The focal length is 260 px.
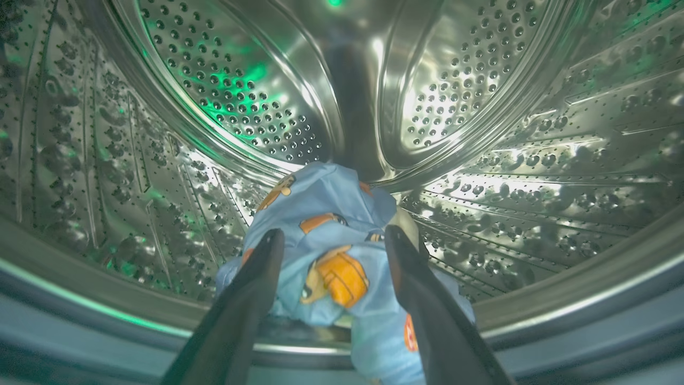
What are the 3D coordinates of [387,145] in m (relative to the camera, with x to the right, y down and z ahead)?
(0.059, -0.085, 0.355)

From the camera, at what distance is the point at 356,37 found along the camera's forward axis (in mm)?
280

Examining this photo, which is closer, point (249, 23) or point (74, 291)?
point (74, 291)

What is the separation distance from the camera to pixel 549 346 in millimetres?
110

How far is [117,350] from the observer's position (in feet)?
0.367

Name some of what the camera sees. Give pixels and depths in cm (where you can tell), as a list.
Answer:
- grey-blue gasket (79,342): 10.5 cm
- steel drum (256,96)

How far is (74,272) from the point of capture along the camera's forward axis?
0.394 feet

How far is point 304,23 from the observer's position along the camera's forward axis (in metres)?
0.271

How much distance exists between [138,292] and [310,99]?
0.273 metres

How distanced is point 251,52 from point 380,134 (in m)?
0.183

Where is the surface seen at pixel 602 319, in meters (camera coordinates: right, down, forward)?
(0.104, 0.045, 0.101)

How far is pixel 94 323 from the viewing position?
0.369 feet

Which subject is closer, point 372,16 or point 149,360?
point 149,360

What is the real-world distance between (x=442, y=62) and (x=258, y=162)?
0.262m

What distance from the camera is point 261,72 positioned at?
0.308 meters

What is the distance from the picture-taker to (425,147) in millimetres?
350

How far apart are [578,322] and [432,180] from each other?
10.31 inches
